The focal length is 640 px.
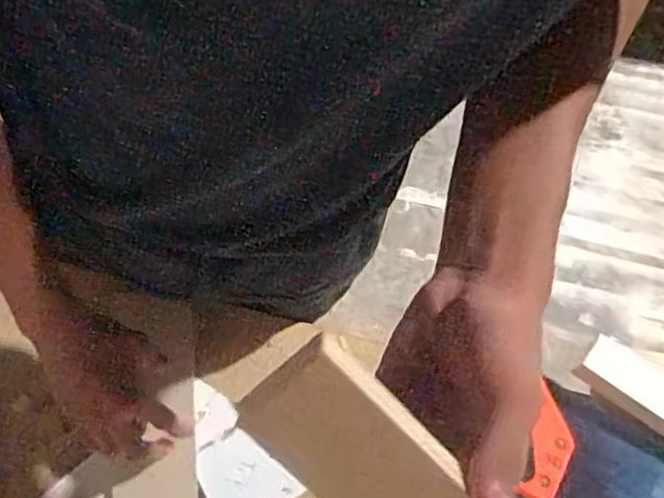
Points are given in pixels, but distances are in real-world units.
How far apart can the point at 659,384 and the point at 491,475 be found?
1.499ft

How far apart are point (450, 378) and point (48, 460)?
0.442 metres

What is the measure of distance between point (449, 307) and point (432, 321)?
0.036ft

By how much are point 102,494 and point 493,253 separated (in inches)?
17.28

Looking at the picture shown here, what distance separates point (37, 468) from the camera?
1.849 ft

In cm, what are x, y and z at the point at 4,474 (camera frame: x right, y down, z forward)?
(-31.2, 21.5, 55.3)

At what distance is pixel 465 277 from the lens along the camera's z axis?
13.58 inches

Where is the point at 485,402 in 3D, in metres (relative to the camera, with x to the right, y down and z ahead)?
(0.064, 0.068, 0.289)

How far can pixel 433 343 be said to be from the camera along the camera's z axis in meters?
0.328

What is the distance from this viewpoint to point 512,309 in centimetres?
32.0

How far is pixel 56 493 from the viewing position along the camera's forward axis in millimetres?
560

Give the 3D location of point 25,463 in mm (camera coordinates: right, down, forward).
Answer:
(-295, 207, 562)

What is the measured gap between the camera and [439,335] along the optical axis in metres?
0.329

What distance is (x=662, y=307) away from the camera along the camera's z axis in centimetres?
173.1

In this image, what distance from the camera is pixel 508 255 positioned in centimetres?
34.2

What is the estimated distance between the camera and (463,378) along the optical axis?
0.303 m
